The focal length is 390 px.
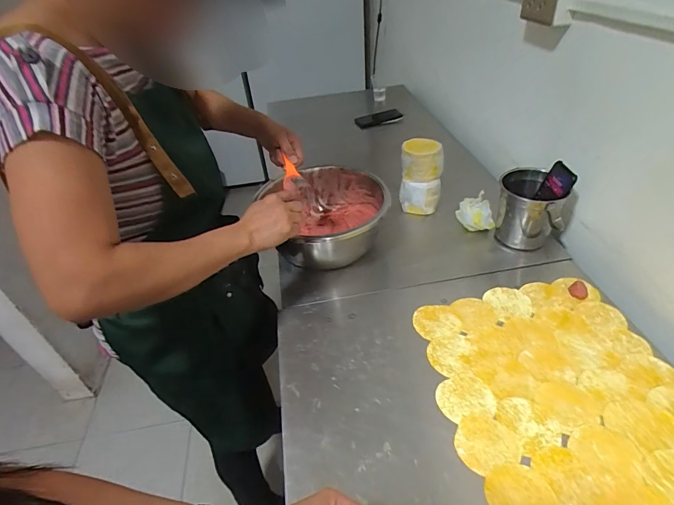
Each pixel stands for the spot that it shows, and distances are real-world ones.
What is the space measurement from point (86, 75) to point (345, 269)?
542 mm

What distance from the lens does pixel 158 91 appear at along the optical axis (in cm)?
59.0

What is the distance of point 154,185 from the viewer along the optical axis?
57.1 centimetres

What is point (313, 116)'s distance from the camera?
4.710 ft

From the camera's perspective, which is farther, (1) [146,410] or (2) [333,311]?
(1) [146,410]

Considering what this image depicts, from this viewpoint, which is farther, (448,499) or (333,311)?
(333,311)

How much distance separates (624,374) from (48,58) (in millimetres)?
882

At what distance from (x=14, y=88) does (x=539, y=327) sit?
0.808 m

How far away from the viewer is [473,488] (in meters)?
0.503

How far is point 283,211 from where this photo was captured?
2.057 ft

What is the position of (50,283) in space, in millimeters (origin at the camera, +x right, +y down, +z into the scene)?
(-316, 34, 433)

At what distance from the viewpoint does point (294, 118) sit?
1.497 metres

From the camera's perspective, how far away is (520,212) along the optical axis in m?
0.785

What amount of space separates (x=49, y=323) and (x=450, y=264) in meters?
1.332

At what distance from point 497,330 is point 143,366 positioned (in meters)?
0.618

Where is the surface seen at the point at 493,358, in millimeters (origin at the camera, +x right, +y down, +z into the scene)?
(258, 174, 644)

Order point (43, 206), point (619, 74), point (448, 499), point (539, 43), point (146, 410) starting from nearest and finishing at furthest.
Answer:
point (43, 206) < point (448, 499) < point (619, 74) < point (539, 43) < point (146, 410)

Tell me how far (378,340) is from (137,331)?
0.404 meters

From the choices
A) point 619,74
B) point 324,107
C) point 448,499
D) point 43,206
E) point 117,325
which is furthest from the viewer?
point 324,107

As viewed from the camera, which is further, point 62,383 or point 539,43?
point 62,383

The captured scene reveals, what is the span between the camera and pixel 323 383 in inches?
25.00

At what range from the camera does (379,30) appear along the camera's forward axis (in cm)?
170.1

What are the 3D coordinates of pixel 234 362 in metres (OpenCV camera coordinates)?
(-0.195, 0.209, 0.744)
